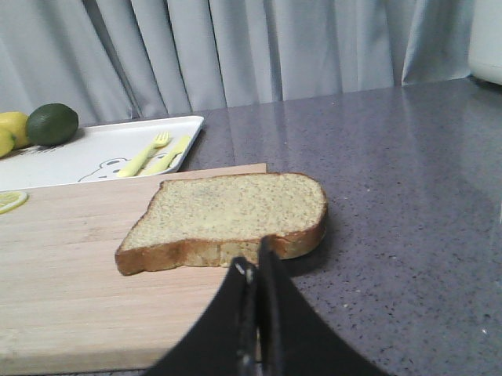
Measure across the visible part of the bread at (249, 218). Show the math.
Actual span ≈ 14.0 cm
Edges: (131, 229), (326, 211)
Apparent span = √((326 - 131)² + (229 - 211)²) = 196 px
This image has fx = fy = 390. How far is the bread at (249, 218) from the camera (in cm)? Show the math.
Depth = focal length × actual span / apparent span = 390 × 14.0 / 196 = 27.9 cm
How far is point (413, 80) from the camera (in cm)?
72.2
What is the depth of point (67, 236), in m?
0.320
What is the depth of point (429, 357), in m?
0.190
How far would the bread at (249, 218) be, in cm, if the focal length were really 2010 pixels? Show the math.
Depth = focal length × actual span / apparent span = 2010 × 14.0 / 196 = 143.6 cm
